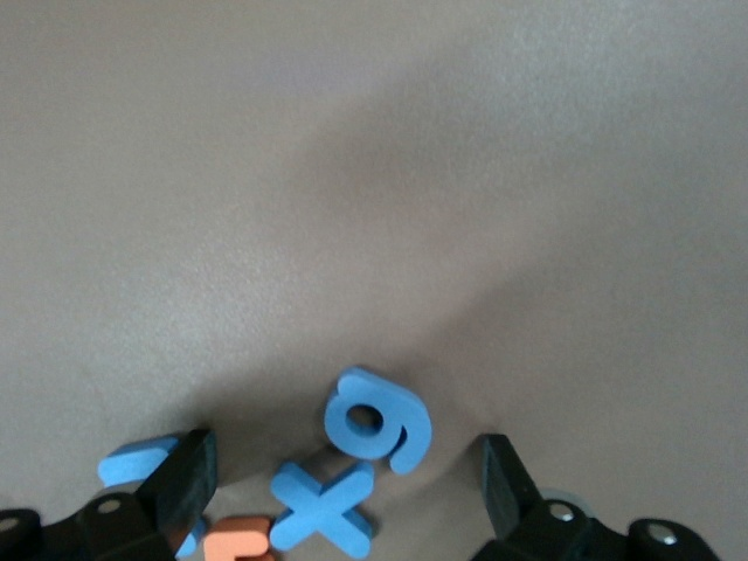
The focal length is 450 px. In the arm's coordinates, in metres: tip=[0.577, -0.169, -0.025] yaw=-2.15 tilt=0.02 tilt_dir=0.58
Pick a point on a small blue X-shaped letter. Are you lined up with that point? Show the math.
Small blue X-shaped letter: at (320, 507)
Where the gripper would land: (349, 456)
Offset right in the picture ≈ -0.007 m
Offset up in the picture ≈ -0.004 m
Picture right, in the arm's axes = (cos(yaw), sin(yaw)) = (cos(-2.15), sin(-2.15)) = (-0.547, -0.837)
Picture up, in the arm's axes = (-sin(yaw), cos(yaw)) = (0.837, -0.547)
Move = offset right × picture right + offset up × picture up = -0.007 × (-0.547, -0.837) + (-0.004) × (0.837, -0.547) = (0.000, 0.008) m
New position = tip + move = (0.577, -0.169) + (0.000, 0.008) = (0.577, -0.161) m
Distance to move = √(0.000² + 0.008²) = 0.008 m
Lined up (within 0.02 m)? 0.008 < 0.02, so yes
